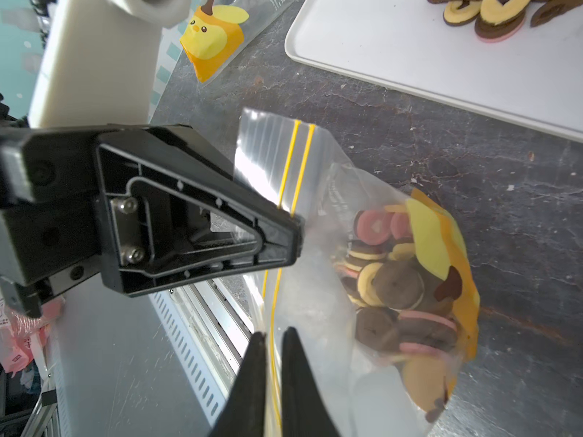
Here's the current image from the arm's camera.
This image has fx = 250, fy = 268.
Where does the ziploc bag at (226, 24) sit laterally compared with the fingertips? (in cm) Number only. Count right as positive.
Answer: -7.0
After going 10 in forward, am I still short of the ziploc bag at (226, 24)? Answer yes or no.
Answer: Yes
